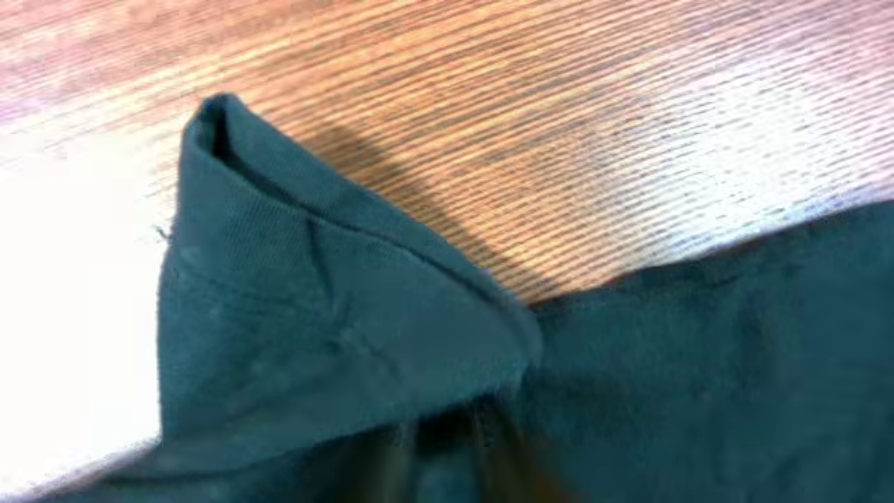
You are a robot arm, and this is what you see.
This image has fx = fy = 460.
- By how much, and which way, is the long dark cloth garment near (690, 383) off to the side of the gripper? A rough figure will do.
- 62 mm to the right
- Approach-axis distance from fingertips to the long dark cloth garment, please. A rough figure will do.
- 17 mm
